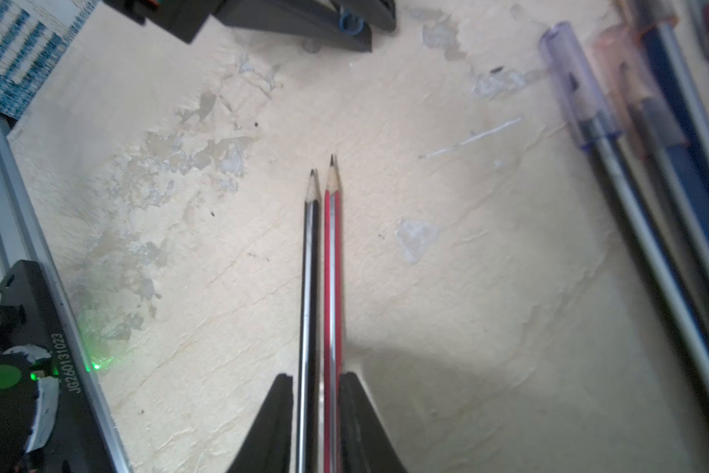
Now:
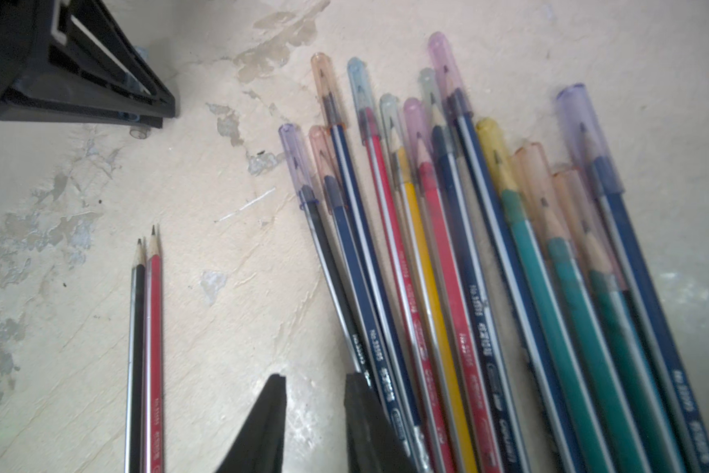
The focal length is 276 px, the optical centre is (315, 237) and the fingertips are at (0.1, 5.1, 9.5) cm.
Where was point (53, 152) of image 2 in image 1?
[198, 67]
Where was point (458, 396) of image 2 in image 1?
out of view
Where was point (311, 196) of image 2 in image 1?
[611, 127]
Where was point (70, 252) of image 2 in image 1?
[219, 178]
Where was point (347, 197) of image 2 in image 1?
[691, 130]
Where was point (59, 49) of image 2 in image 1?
out of view
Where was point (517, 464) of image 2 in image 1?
out of view
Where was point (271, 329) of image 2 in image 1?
[516, 310]
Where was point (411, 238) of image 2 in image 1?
out of view
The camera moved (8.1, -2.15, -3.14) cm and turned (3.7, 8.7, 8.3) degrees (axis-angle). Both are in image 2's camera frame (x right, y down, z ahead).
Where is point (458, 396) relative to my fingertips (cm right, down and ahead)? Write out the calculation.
In image 1: out of view, so can't triangulate
Depth ≈ 10.6 cm
Right of the camera ≈ 5.5 cm
Down from the camera ≈ 5.7 cm
Offset = (right, down, depth) - fingertips = (5.5, 5.7, 10.6) - (0.1, 5.1, 9.5) = (5.4, 0.6, 1.1) cm
Between the fingers? no
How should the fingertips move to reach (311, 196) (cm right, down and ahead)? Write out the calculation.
In image 1: (611, 127)
Lens distortion: small
Corrected for the turn = (611, 127) rotated by (-3.7, -8.7, -8.3) degrees = (513, 127)
Disparity in x = 513 - 311 = 202 px
Pixels from centre = 513 - 315 = 198 px
Depth = (focal length * move right - pixels from centre * move ahead) / disparity = (276 * 8.1 - 198 * (-3.14)) / 202 = (2235.6 - (-621.72)) / 202 = 2857.32 / 202 = 14.1 cm
Right of the camera = (x - centre x) * depth / focal length = (311 - 315) * 14.1 / 276 = -0.2 cm
Down from the camera = (y - centre y) * depth / focal length = (196 - 237) * 14.1 / 276 = -2.1 cm
Offset = (right, down, depth) - fingertips = (-0.2, -2.1, 14.1) - (0.1, 5.1, 9.5) = (-0.3, -7.2, 4.6) cm
Between the fingers? no
